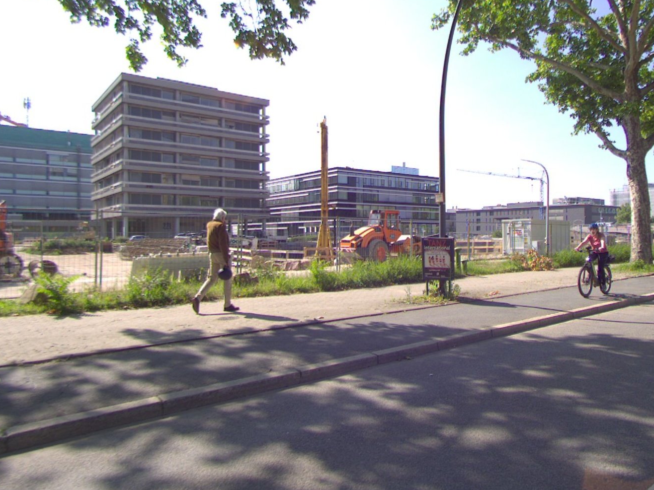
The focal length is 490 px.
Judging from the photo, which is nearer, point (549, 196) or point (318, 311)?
point (318, 311)

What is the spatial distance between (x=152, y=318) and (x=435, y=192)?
6.38 m

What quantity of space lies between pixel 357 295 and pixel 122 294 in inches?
196

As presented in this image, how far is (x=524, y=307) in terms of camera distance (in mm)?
9610

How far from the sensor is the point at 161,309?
9743 mm

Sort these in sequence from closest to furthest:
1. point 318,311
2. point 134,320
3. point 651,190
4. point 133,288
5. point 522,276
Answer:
point 134,320, point 318,311, point 133,288, point 522,276, point 651,190

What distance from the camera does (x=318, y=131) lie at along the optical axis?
67.7 meters

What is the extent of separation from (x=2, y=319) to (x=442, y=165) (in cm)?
868

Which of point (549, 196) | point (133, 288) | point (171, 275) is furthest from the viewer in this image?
point (549, 196)

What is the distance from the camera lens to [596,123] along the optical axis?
2108 cm

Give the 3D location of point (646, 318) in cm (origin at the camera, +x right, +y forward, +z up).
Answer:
(597, 876, -134)

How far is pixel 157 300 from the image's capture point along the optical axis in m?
10.3

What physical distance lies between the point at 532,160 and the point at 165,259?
1741cm

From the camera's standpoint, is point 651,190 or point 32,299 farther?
point 651,190

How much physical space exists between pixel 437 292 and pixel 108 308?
266 inches

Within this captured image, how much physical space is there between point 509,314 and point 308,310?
373cm

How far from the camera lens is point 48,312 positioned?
9.15 m

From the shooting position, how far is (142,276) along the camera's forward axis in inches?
439

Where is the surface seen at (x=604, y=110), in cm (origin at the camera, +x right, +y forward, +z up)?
(1170, 1971, 545)

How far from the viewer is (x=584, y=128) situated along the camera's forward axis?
70.2 feet

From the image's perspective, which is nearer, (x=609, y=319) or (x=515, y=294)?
(x=609, y=319)

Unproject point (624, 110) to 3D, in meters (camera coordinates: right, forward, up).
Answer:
(11.96, 18.74, 5.21)

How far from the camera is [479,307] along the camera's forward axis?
31.9 feet
